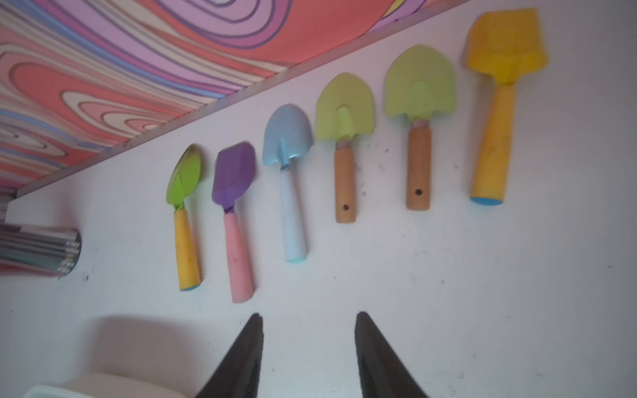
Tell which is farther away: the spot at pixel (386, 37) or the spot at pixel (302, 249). the spot at pixel (386, 37)
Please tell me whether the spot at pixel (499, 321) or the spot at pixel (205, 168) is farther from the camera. the spot at pixel (205, 168)
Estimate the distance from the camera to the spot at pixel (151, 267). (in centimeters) 35 cm
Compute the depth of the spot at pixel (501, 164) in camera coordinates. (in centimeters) 20 cm
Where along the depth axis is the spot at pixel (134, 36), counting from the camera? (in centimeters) 29 cm
